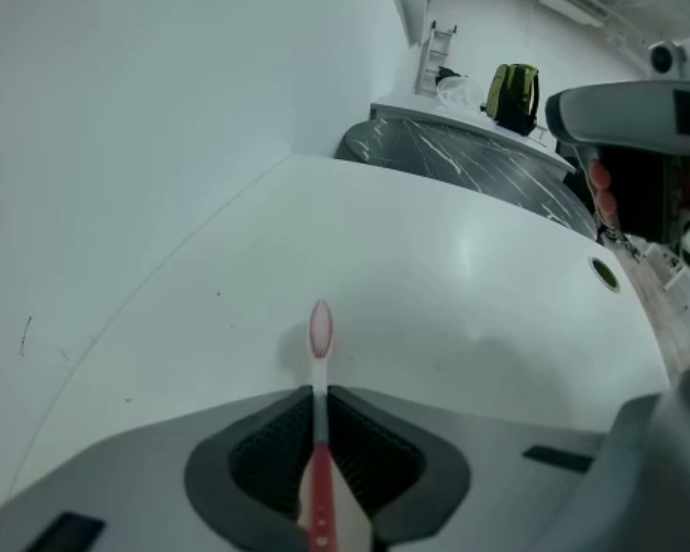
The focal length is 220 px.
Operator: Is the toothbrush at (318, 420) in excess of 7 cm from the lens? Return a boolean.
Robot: true
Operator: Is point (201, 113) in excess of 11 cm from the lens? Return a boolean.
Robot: true
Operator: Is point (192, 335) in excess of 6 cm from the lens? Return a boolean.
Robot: true
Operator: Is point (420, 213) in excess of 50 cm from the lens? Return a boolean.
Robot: false
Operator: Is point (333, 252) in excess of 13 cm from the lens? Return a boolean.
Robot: true
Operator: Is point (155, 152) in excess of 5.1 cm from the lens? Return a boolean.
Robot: true
